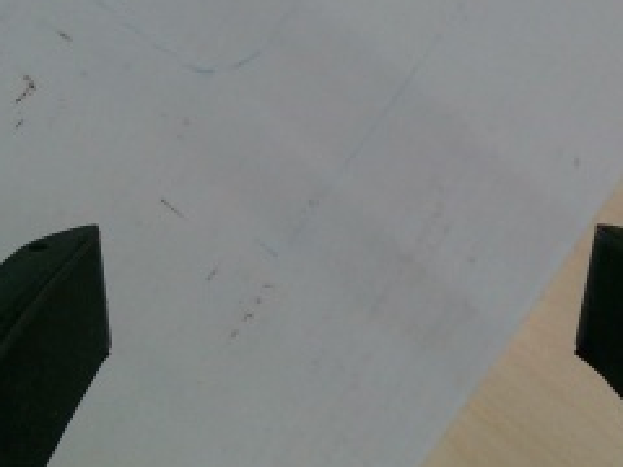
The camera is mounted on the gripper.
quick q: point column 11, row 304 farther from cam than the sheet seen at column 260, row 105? no
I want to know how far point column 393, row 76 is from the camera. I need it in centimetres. 29.8 centimetres
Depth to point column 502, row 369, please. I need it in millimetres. 298 millimetres
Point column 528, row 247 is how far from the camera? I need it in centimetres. 29.8 centimetres
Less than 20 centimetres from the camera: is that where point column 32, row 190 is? no
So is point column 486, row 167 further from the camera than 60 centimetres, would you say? no
